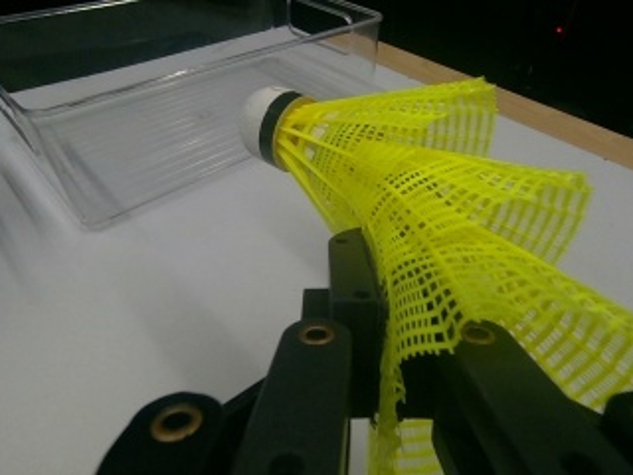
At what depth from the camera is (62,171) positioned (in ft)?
0.762

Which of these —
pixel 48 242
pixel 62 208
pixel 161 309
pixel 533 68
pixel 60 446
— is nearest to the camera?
pixel 60 446

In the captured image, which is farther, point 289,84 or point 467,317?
point 289,84

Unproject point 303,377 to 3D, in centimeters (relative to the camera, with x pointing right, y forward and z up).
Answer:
(-0.2, 6.2, -2.0)

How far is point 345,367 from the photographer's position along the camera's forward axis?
64mm

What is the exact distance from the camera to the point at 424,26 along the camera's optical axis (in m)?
1.436

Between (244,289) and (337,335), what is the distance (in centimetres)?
16.5

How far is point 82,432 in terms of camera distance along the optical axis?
0.176m

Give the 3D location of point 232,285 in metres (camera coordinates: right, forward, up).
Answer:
(-0.045, 0.232, -0.026)

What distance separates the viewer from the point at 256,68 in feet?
0.916

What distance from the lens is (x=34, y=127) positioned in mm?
212

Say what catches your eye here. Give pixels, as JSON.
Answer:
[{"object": "mesh", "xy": [471, 238]}]

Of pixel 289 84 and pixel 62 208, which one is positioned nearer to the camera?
pixel 62 208

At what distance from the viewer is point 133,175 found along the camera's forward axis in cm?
26.3

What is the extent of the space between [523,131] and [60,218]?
354 mm

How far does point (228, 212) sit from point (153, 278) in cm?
6.4

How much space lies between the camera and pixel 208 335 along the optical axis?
0.689 feet

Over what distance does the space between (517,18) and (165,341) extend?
1603 millimetres
